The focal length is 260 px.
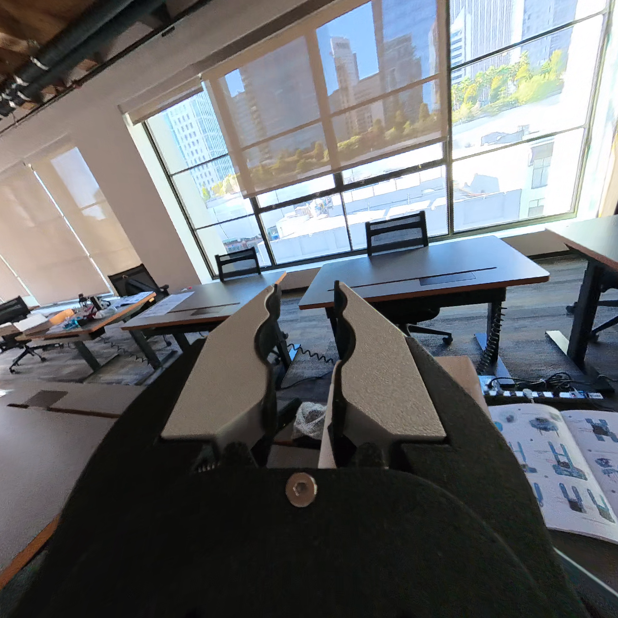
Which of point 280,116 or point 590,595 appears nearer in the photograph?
point 590,595

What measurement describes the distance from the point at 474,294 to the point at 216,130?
3.626 m

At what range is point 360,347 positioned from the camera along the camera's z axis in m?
0.090

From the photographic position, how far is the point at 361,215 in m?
3.389

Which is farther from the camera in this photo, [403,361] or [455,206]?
[455,206]

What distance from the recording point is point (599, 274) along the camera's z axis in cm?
134.3

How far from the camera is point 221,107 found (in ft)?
10.341

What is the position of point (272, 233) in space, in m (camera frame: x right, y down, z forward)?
(-0.539, -1.113, 3.825)

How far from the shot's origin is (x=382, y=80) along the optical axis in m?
2.672

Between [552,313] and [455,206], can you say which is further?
[455,206]

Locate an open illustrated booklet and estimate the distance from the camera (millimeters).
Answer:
[555,461], 562 millimeters

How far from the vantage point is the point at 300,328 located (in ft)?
9.418

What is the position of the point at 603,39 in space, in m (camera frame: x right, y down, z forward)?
(2.473, -2.260, 2.173)

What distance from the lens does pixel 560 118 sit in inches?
98.42

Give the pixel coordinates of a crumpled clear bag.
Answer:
(307, 418)

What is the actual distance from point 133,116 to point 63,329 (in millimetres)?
2772

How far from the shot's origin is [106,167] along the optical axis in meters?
3.603

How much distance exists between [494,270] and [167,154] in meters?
4.237

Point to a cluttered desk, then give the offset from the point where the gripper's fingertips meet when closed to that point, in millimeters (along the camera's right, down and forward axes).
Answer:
[80,317], offset (-2149, 98, 2285)

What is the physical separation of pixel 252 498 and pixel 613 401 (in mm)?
2091
